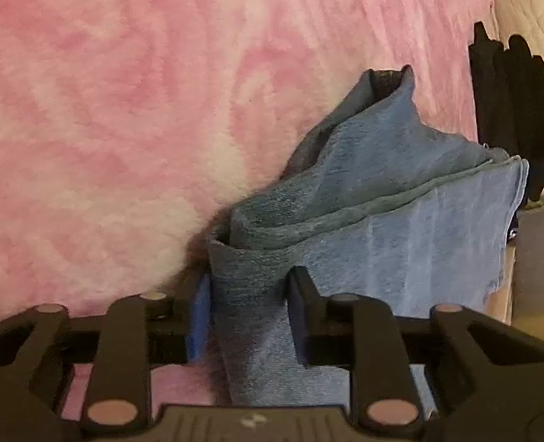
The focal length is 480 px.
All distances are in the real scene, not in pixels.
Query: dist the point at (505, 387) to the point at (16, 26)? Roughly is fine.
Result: around 13 cm
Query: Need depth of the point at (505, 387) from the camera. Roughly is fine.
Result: around 7 cm
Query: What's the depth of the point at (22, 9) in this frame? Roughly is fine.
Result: around 11 cm
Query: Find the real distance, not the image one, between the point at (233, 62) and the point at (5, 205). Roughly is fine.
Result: around 11 cm
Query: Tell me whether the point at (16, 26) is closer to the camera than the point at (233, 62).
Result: yes
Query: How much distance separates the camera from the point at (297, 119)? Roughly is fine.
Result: around 22 cm
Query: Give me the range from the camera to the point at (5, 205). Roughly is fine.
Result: around 11 cm
